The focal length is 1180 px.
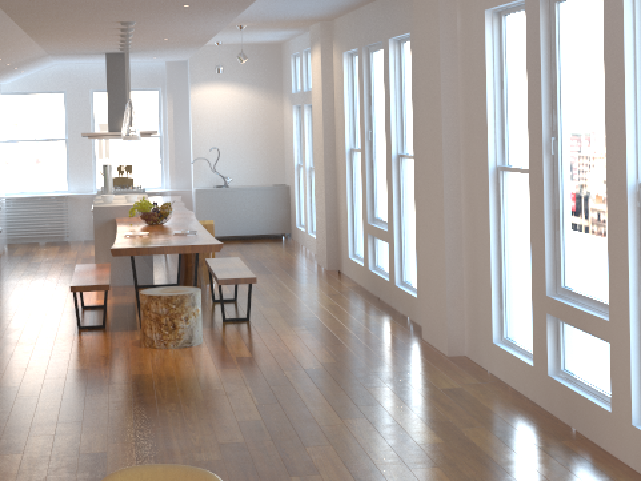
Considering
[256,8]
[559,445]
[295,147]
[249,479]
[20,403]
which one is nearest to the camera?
[249,479]

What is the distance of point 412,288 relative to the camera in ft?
32.7

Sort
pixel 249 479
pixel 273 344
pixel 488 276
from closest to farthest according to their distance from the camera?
pixel 249 479 → pixel 488 276 → pixel 273 344

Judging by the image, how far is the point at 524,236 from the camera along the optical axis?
723 cm

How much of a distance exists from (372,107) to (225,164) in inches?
224

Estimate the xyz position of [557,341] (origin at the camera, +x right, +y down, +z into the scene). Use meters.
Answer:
(1.32, 0.56, 6.72)

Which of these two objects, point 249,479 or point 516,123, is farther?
point 516,123

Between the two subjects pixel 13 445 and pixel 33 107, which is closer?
pixel 13 445

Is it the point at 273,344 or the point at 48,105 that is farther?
the point at 48,105

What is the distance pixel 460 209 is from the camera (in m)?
8.21

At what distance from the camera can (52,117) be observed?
16724 millimetres

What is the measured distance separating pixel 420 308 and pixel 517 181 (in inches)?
95.3

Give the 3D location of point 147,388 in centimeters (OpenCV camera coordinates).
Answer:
(-110, 94, 754)

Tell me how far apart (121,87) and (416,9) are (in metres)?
6.30

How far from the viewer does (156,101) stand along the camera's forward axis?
17.0 metres

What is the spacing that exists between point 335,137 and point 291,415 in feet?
20.8

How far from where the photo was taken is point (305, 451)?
20.0 feet

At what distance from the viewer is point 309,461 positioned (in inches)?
232

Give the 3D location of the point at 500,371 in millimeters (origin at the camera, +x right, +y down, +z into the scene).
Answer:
(1128, 816, 7584)

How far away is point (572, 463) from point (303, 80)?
31.3 ft

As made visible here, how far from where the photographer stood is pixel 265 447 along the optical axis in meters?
6.17

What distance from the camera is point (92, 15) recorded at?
354 inches

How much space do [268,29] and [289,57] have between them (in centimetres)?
212
